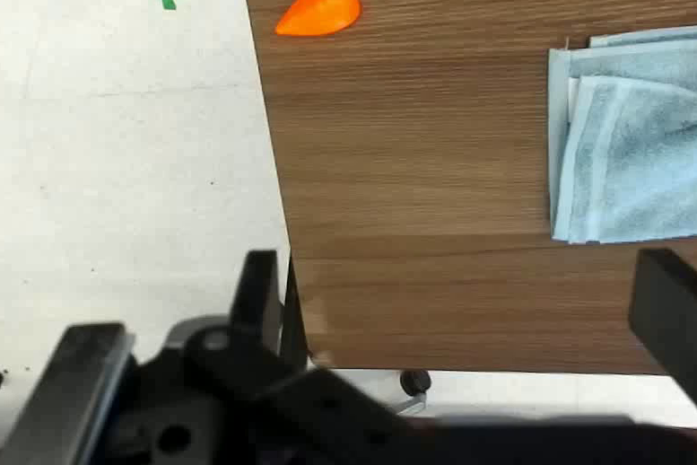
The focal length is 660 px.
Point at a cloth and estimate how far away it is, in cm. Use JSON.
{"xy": [674, 99], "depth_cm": 53.5}
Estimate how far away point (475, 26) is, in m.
0.542
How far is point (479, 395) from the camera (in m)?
1.730
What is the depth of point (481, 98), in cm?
56.9
